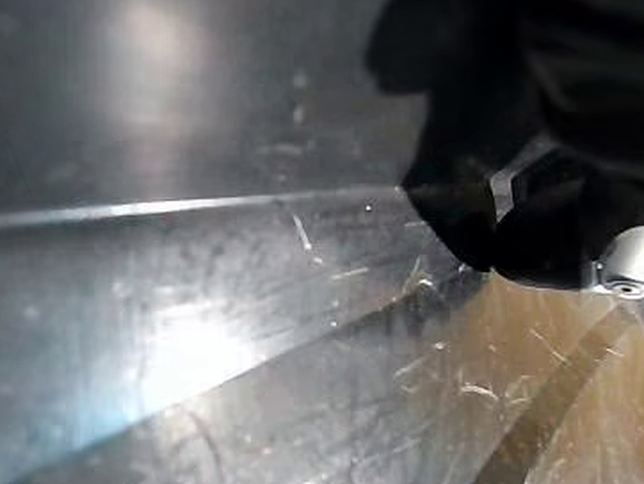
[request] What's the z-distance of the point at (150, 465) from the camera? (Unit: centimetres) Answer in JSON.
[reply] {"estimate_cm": 5.8}
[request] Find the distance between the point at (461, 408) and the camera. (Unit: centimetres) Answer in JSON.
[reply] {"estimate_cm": 9.7}
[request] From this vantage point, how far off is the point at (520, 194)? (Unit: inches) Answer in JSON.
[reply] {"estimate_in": 4.7}
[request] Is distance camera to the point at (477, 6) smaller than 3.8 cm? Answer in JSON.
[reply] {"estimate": false}
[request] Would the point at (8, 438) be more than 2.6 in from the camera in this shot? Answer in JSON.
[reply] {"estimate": false}
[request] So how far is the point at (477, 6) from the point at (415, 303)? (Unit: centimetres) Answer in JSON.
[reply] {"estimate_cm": 5.0}
